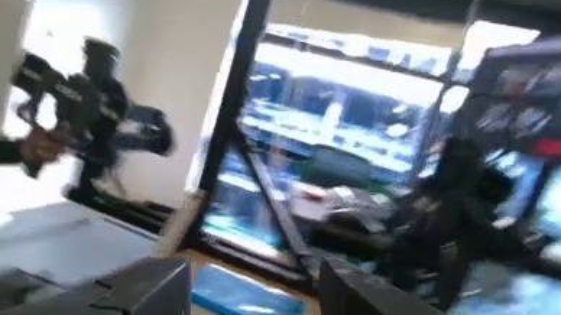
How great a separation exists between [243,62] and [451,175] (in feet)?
1.185

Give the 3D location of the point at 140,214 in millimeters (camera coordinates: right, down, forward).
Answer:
(-250, 101, 806)

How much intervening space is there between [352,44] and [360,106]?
1.388 feet

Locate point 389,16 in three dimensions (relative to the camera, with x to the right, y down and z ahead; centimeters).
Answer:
(70.0, -92.6, 330.9)

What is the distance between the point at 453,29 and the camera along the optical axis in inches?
128.01

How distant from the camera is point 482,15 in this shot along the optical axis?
3226 millimetres

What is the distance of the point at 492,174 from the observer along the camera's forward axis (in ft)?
2.058

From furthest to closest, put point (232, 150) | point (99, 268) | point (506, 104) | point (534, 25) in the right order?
point (534, 25) → point (506, 104) → point (232, 150) → point (99, 268)

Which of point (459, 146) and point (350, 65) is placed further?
point (350, 65)

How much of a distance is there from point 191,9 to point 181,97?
1.464ft

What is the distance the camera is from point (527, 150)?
4.051 ft

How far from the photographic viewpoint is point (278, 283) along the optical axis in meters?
0.753

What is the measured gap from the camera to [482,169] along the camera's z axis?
630 mm

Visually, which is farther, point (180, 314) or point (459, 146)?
point (459, 146)

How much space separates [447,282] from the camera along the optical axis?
2.427 feet

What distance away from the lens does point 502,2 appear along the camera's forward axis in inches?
125.87

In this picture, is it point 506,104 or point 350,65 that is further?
point 350,65

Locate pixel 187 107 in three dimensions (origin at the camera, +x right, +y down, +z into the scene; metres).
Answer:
(-0.488, -0.256, 2.403)

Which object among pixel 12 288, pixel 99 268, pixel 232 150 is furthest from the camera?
pixel 232 150

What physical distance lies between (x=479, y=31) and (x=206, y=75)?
1.847 m

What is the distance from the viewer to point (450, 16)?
3.254 meters

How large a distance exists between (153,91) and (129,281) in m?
2.450

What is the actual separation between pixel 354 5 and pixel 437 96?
0.821m
